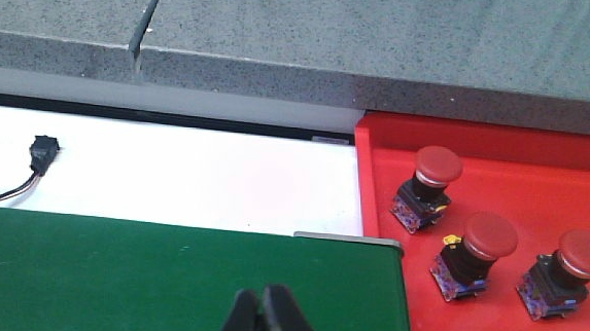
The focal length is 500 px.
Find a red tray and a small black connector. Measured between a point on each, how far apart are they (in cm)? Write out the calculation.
Red tray: pixel (524, 175), depth ≈ 51.2 cm
Small black connector: pixel (44, 149), depth ≈ 47.6 cm
Difference across the image ≈ 46.9 cm
Depth difference = 51.2 - 47.6 = 3.6 cm
Total distance = √(difference across the image² + depth difference²) = √(46.9² + 3.6²) = 47.0 cm
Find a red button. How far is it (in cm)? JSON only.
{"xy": [490, 236], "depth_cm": 36.0}
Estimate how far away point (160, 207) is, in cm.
45.8
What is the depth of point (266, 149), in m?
0.517
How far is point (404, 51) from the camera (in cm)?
48.0
